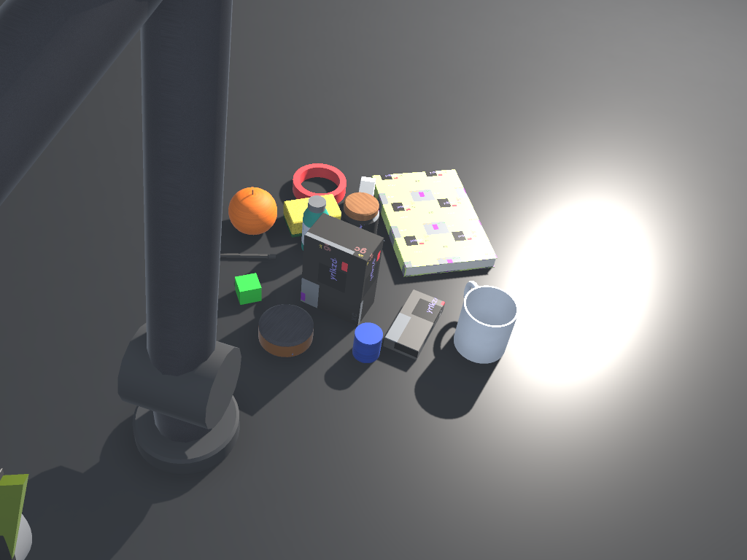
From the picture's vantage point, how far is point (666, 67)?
1.95 m

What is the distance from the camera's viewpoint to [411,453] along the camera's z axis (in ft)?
3.71

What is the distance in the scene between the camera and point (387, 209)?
1451mm

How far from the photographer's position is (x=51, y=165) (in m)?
1.47

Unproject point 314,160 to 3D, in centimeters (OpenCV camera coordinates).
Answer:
(-11.7, -23.4, 156.2)

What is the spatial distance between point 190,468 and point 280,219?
525 mm

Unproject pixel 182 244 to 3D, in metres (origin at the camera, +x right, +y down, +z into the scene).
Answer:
(-0.206, -0.038, 0.855)

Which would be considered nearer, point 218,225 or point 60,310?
point 218,225

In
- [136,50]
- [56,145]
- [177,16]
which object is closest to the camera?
[177,16]

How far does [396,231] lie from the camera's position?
4.635ft

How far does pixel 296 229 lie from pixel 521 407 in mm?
495

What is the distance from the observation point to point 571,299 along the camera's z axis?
4.510 feet

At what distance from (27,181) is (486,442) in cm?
93.2

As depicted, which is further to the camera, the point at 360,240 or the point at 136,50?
the point at 136,50

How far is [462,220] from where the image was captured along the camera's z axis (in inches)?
57.13

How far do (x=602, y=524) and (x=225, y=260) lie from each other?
2.375ft

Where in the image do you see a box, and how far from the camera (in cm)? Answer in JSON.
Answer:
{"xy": [413, 324], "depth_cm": 126.8}

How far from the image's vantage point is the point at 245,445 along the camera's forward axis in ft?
3.65
